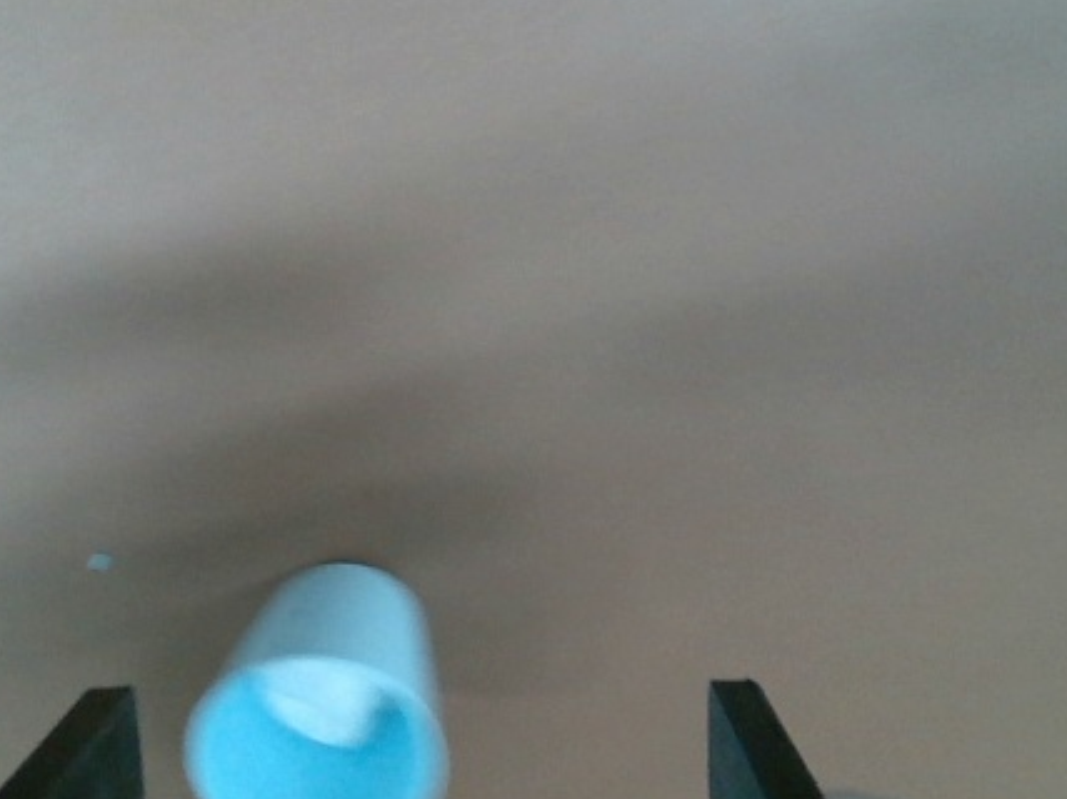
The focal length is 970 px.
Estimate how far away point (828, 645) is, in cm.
39.1
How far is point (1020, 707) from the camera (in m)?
0.400
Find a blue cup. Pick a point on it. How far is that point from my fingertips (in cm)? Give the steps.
Where the fingertips would meet: pixel (429, 695), depth ≈ 16.4 cm
Blue cup: pixel (318, 752), depth ≈ 33.3 cm
Forward = object depth − fingertip depth = 33.3 − 16.4 = 16.9 cm
Right of the fingertips ≈ -5.0 cm
Down from the fingertips ≈ 8.2 cm
Straight-line distance = √(forward² + right² + down²) = √(16.9² + (-5.0)² + 8.2²) = 19.4 cm
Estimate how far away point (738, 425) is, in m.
0.365
